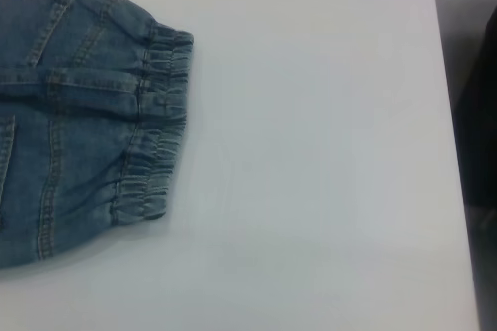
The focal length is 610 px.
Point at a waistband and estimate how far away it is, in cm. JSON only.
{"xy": [158, 129], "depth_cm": 50.7}
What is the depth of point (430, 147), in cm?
51.1
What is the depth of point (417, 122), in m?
0.525
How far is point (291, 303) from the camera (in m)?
0.434
